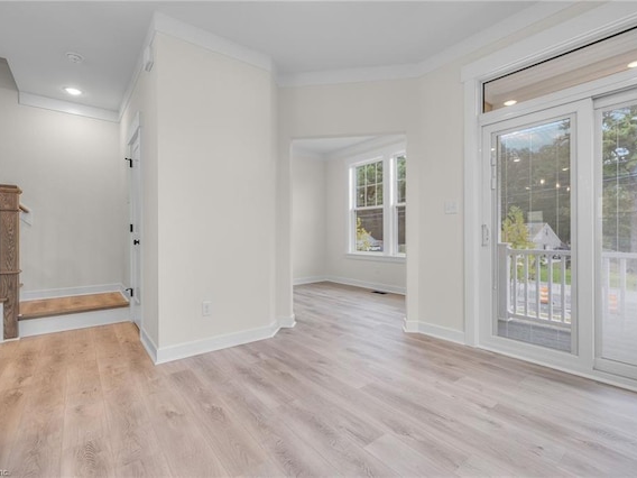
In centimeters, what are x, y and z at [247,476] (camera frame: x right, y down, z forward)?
(-31, 102, 142)

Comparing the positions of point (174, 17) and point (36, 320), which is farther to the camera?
point (36, 320)

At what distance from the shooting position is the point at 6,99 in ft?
13.4

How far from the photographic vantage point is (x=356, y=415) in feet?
6.09

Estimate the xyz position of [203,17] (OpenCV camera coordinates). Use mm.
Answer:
(-922, -1786, 2652)

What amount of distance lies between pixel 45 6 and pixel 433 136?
338 cm

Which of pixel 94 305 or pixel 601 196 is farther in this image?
pixel 94 305

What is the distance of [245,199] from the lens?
3.13 m

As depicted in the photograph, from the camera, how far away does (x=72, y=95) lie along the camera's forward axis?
4.24m

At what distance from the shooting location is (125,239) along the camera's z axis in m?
4.64

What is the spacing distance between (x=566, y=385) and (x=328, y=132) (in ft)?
10.0

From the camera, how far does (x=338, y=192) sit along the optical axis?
684cm

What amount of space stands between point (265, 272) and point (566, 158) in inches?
108

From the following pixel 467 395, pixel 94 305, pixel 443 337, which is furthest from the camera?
pixel 94 305

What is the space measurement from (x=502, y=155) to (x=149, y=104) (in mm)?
3128

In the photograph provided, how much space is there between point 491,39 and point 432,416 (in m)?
2.99

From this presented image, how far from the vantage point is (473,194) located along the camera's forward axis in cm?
289

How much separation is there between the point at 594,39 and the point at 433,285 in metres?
2.27

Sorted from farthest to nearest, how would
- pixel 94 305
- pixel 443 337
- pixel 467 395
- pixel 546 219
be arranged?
pixel 94 305
pixel 443 337
pixel 546 219
pixel 467 395

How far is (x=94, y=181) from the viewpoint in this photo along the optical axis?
4662 millimetres

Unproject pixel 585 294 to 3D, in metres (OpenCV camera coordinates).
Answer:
(1.94, 0.40, 2.30)

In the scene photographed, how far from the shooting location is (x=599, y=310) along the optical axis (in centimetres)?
227

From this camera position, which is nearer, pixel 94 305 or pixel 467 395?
pixel 467 395
